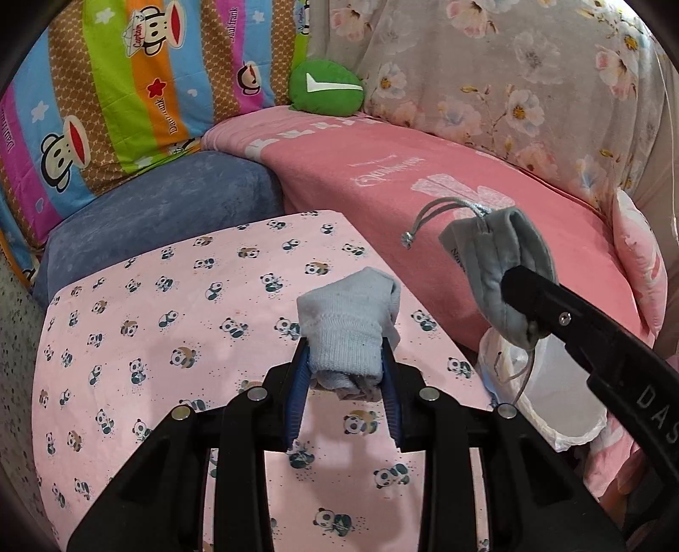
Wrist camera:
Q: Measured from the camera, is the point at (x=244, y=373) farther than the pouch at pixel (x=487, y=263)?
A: Yes.
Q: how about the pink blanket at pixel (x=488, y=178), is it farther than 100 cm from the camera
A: No.
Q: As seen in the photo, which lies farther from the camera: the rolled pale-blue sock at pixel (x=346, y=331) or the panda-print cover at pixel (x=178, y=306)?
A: panda-print cover
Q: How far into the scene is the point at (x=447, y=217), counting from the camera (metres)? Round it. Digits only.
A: 0.44
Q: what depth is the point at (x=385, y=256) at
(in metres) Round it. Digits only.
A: 0.54
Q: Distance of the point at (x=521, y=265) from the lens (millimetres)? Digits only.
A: 94
